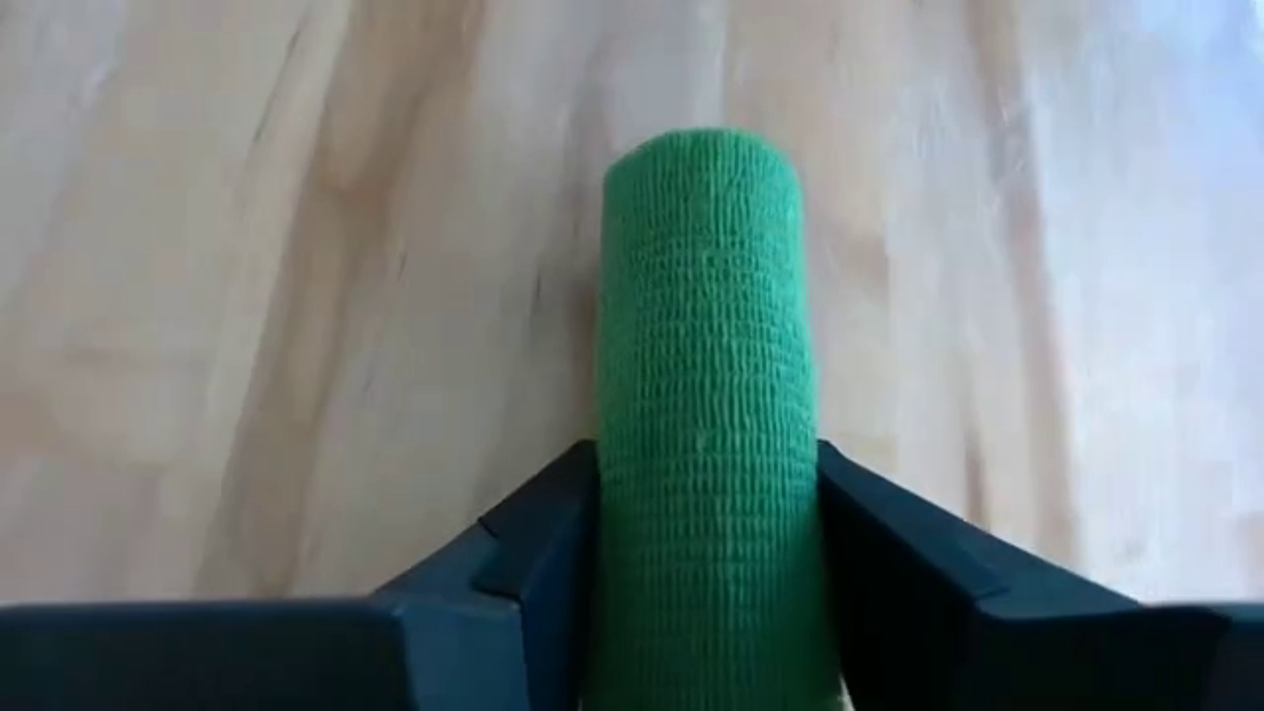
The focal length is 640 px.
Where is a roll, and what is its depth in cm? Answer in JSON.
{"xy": [706, 376], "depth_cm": 9.0}
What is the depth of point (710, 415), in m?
0.088
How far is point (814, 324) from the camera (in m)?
0.143
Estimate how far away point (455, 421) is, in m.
0.123
